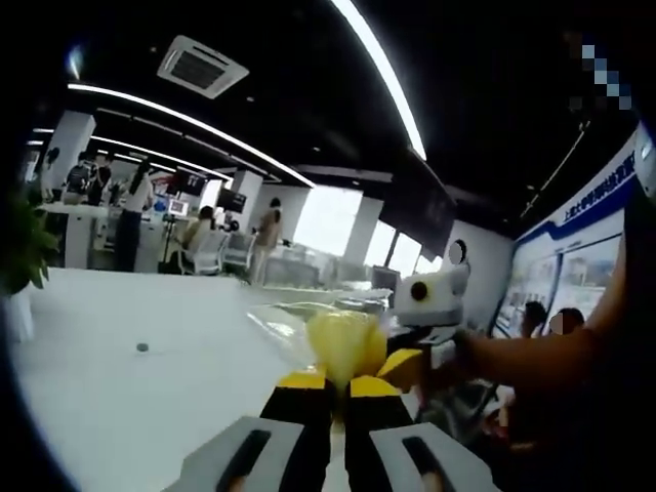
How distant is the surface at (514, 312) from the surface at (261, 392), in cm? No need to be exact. 318 centimeters
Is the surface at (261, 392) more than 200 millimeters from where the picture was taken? yes
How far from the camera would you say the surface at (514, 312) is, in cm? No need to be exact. 222 centimeters
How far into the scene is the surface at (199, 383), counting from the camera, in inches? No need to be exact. 14 inches
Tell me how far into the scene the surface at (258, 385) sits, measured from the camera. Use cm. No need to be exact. 44 centimeters
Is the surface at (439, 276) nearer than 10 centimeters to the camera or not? no
